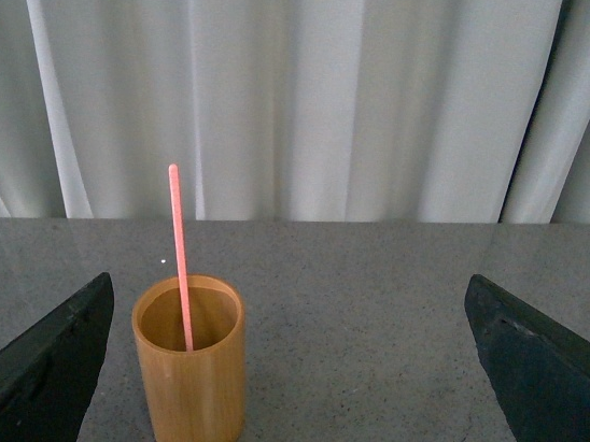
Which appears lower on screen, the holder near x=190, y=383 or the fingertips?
In the photo, the holder near x=190, y=383 appears lower than the fingertips.
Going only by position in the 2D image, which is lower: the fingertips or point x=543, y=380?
In the 2D image, point x=543, y=380 appears lower than the fingertips.
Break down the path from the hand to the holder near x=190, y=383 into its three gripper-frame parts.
Travel 1.8in to the left, 7.5in down and 4.4in forward.
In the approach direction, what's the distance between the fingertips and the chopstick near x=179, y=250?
Approximately 7.5in.
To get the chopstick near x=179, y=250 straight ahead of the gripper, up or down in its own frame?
To aim directly at the chopstick near x=179, y=250, the end effector must shift, in its own frame, down.
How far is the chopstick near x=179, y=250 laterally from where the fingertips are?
That's 2.4in to the left.
